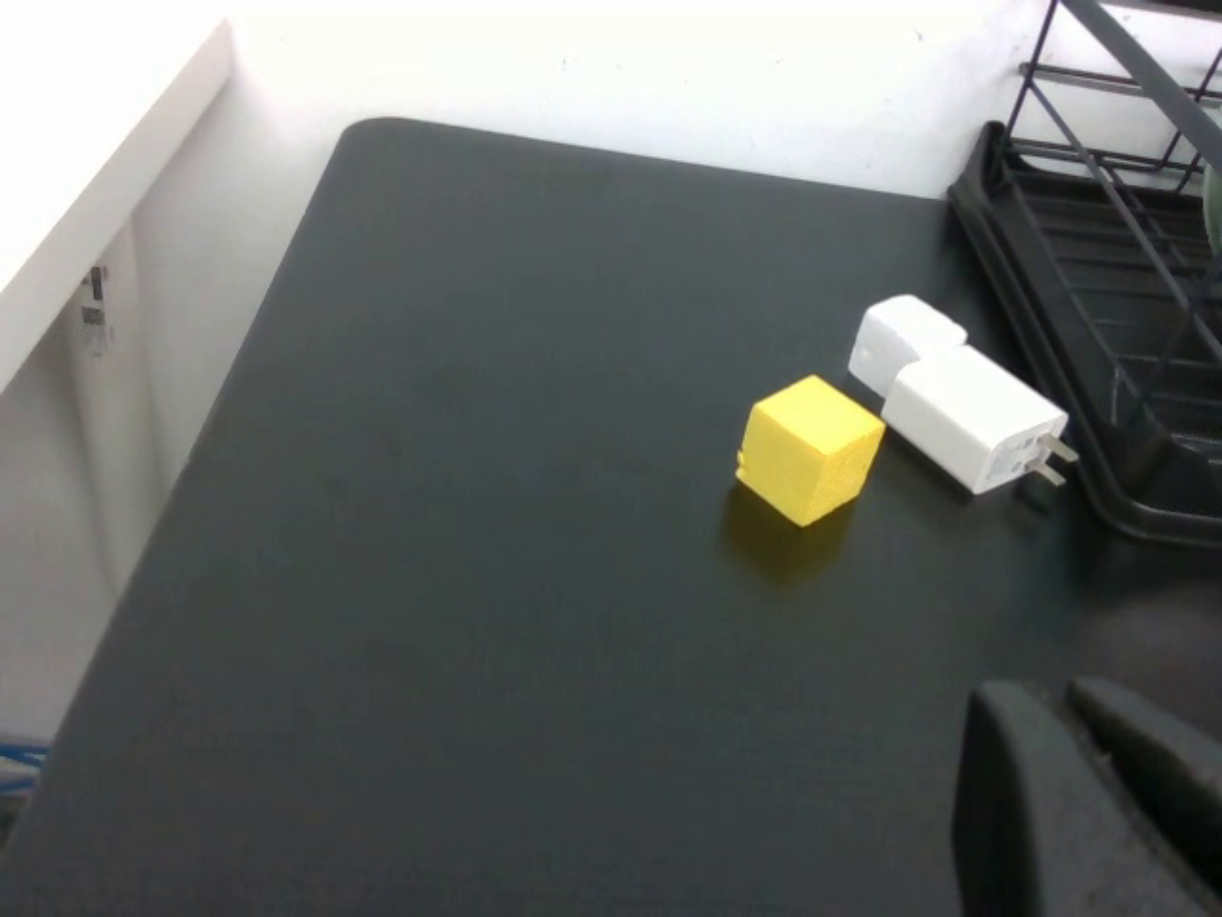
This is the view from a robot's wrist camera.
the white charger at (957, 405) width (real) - 5.0 cm
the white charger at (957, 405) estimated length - 8.0 cm
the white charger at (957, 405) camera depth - 46.6 cm
